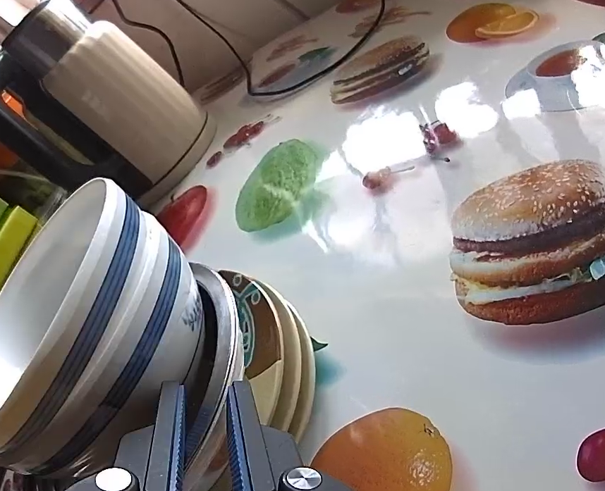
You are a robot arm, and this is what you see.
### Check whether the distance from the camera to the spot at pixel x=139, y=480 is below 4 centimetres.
No

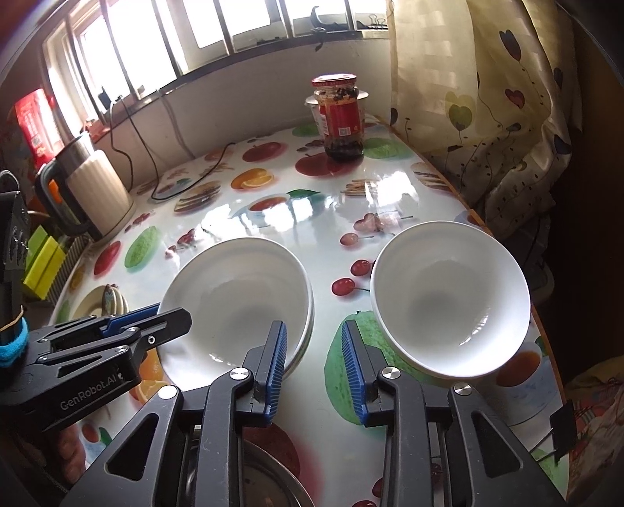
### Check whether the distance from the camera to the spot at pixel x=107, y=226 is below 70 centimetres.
Yes

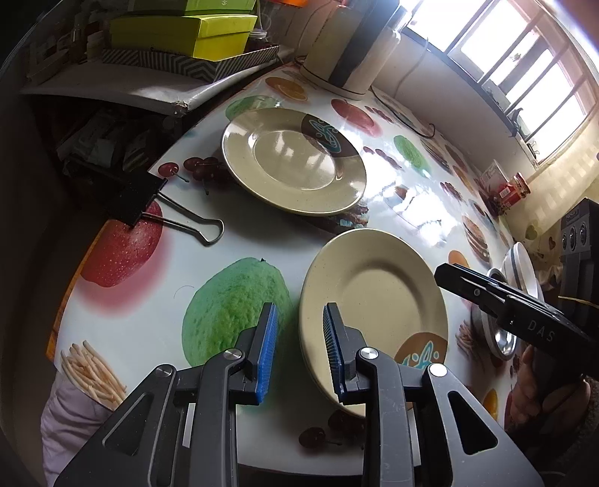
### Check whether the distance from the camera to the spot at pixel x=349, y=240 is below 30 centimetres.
Yes

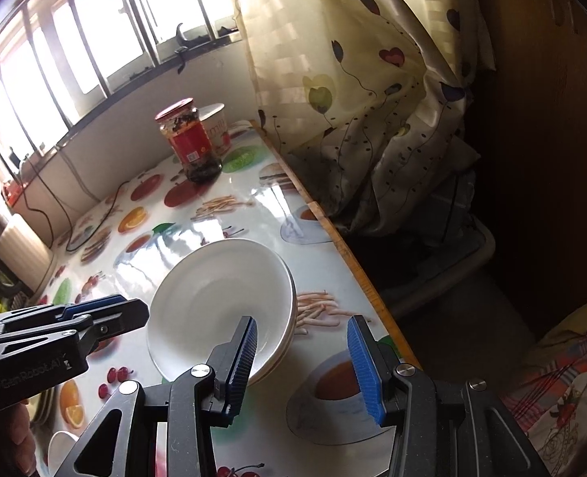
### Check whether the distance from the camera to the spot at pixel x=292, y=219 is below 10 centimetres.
No

